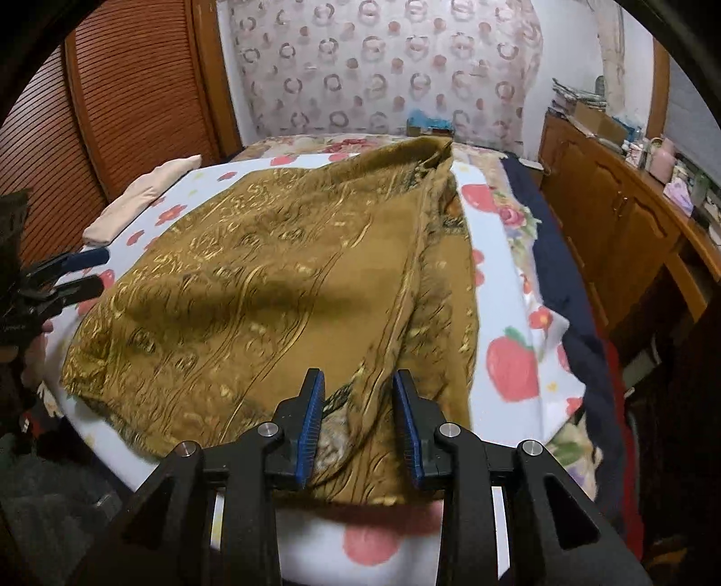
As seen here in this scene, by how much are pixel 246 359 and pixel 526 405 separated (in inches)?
5.77

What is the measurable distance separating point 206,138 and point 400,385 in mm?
1528

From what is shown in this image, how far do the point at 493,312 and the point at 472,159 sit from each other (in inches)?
46.29

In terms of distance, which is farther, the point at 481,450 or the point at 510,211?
the point at 510,211

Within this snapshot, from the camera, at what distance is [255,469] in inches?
2.32

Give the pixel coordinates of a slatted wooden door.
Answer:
(112, 112)

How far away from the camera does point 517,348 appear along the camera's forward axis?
14.2 cm

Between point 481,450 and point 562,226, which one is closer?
point 481,450

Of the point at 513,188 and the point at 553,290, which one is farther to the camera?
the point at 513,188

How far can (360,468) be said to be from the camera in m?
0.095

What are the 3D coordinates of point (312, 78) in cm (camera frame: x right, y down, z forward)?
(-35.0, -164.8, 149.6)

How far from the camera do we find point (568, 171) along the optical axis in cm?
116.1

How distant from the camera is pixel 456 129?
158.8 cm

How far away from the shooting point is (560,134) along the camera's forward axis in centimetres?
116.3

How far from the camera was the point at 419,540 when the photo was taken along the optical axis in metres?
0.093

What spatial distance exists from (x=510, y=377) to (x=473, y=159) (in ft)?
3.962

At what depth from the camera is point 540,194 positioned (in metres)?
0.861

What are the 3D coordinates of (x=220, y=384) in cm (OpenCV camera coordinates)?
(-7.2, 4.0, 12.8)
